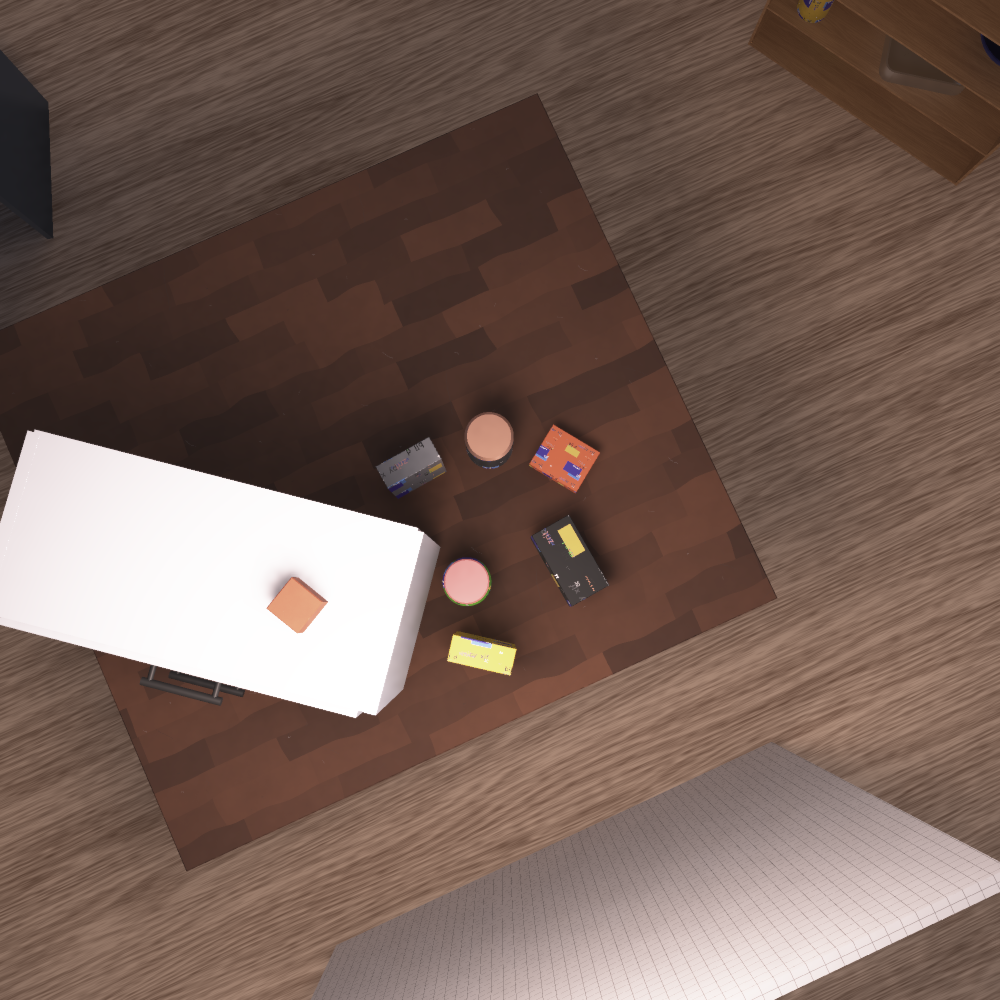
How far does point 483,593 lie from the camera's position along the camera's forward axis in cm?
167.6

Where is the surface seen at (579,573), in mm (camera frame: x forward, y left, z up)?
(1723, -120, -111)

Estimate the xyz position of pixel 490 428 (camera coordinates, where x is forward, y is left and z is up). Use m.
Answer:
(1.705, 0.014, 0.107)

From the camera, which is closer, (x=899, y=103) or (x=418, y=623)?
(x=418, y=623)

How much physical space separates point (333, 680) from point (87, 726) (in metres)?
1.317

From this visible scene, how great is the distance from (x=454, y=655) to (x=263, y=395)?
540 mm

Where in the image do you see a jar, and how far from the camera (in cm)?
(467,581), 167.8 cm

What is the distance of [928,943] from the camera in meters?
2.438

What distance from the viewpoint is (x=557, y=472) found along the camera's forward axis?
5.849 ft

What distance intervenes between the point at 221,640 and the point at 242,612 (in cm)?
4.2

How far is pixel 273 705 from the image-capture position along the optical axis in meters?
1.778

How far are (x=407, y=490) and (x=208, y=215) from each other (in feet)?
3.743

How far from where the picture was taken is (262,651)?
4.565ft

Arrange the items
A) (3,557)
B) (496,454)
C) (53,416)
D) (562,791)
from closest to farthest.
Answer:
(3,557) < (496,454) < (53,416) < (562,791)

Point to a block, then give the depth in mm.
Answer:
(297, 605), 1349 mm

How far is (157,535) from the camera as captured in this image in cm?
140.4

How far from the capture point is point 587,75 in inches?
102.46

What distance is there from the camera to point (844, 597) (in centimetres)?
250.1

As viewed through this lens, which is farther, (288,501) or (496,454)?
(496,454)
